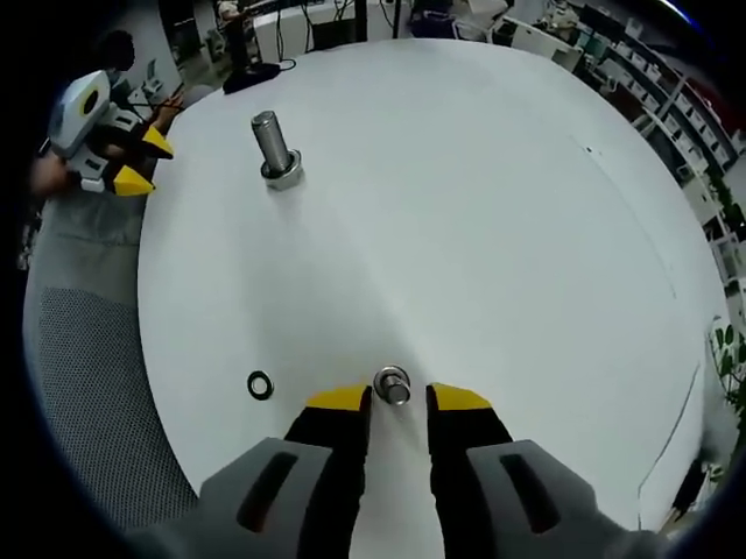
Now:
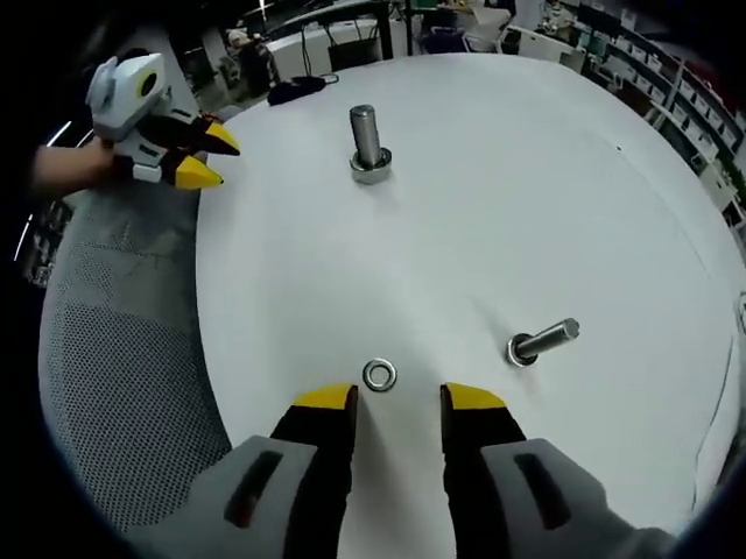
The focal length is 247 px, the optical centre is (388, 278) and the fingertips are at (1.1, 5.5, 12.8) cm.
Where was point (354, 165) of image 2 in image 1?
[264, 173]
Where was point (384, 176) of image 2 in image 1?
[294, 181]
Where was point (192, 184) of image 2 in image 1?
[129, 192]
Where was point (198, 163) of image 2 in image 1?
[133, 172]
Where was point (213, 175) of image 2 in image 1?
[147, 182]
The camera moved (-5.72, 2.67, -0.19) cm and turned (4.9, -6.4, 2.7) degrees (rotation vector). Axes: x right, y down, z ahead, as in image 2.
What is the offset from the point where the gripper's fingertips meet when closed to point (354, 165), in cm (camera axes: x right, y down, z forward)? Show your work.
Same point in image 1: (264, 173)
Lens distortion: too large to triangulate
Estimated depth ≈ 19.4 cm
Right of the camera ≈ -2.9 cm
Down from the camera ≈ -9.6 cm
Offset = (right, down, depth) - fingertips = (-2.9, -9.6, 19.4) - (1.1, 5.5, 12.8) = (-4.0, -15.1, 6.6) cm
Would closing now pinch that exact spot? no
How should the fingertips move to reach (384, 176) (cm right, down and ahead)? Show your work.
Same point in image 1: (294, 181)
Lens distortion: too large to triangulate
Estimated depth ≈ 19.9 cm
Right of the camera ≈ -0.4 cm
Down from the camera ≈ -8.8 cm
Offset = (right, down, depth) - fingertips = (-0.4, -8.8, 19.9) - (1.1, 5.5, 12.8) = (-1.5, -14.3, 7.1) cm
Would closing now pinch that exact spot? no
